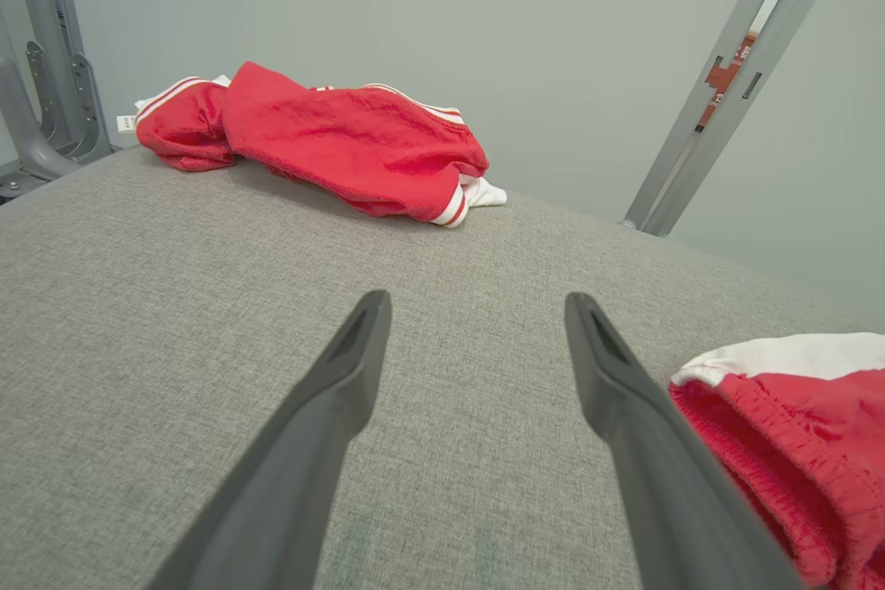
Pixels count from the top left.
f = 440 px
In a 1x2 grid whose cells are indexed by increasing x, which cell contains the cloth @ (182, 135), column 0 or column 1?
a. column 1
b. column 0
b.
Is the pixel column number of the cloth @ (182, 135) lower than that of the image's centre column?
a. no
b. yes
b.
